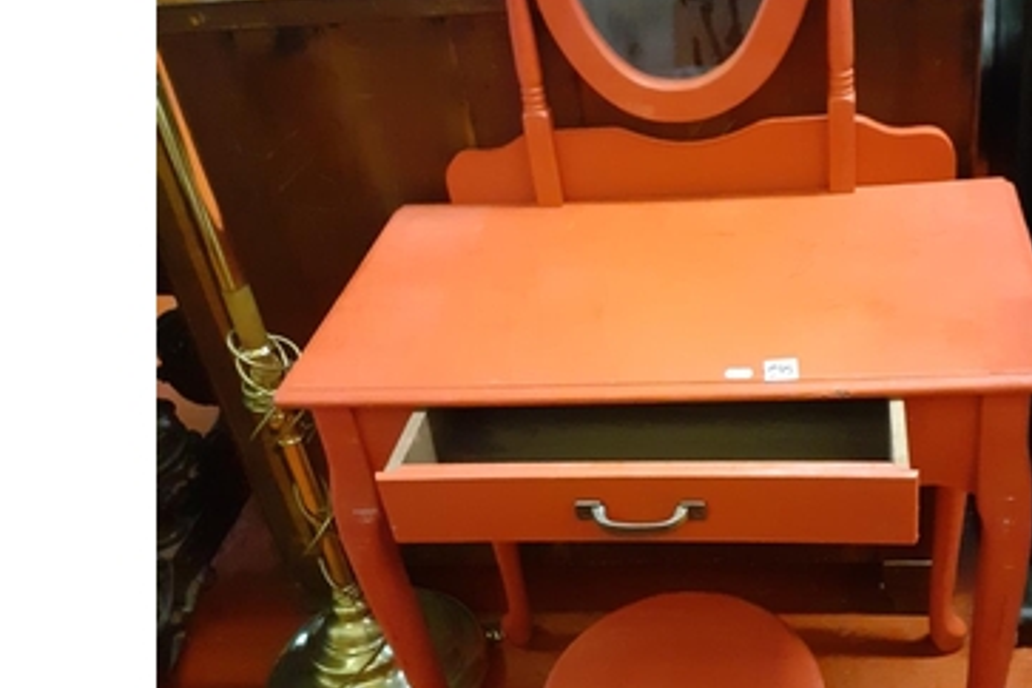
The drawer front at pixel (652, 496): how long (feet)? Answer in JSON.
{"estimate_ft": 1.6}
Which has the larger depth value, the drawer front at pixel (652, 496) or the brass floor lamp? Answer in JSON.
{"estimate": "brass floor lamp"}
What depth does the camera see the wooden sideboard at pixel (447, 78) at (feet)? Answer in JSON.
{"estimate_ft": 6.2}
